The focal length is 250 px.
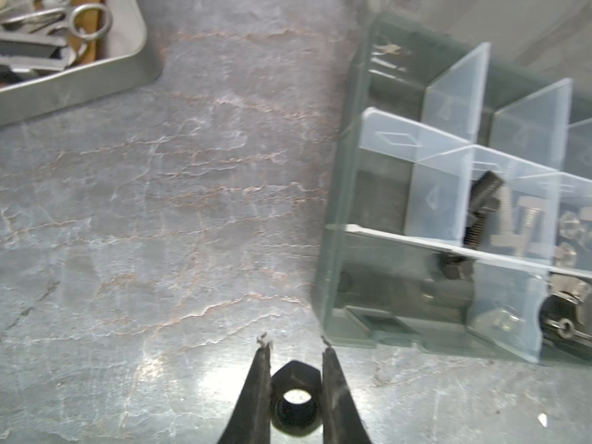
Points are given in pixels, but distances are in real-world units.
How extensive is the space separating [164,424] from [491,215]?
29.7 centimetres

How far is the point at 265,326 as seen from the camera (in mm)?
188

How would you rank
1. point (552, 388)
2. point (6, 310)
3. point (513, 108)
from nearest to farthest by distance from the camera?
point (6, 310) → point (513, 108) → point (552, 388)

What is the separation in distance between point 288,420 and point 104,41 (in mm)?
231

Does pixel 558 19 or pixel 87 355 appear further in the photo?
pixel 558 19

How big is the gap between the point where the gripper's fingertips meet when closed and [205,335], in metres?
0.111

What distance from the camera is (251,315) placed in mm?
187

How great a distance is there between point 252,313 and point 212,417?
74mm

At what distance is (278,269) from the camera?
0.191 meters

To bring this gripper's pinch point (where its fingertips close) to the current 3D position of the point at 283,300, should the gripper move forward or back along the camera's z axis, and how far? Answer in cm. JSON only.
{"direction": "forward", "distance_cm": 9.7}

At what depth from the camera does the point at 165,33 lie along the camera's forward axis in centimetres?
17.5

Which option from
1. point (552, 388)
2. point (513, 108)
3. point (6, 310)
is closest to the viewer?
point (6, 310)

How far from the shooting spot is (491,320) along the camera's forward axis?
0.650 feet

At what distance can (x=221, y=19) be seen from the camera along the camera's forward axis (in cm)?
18.3

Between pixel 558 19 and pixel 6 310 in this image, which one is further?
pixel 558 19

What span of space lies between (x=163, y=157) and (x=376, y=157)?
16.3 centimetres

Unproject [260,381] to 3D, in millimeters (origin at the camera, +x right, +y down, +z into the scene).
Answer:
(-11, 45, 75)

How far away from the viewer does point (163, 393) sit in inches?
6.88

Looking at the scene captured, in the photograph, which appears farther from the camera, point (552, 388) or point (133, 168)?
point (552, 388)

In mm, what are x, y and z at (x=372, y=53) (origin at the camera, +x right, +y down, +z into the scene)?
(49, -100, 156)

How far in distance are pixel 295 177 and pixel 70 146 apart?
0.154 meters

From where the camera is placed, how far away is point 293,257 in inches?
7.59

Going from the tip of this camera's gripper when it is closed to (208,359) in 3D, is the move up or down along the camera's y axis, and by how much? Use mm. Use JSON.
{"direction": "down", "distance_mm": 43}

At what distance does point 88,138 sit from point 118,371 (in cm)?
14.9

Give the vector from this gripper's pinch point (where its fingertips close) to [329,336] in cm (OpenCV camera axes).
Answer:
(2.1, 1.4, 5.4)

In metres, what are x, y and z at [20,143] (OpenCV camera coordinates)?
(-0.178, -0.047, 0.159)

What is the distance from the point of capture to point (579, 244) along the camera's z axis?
0.705 feet
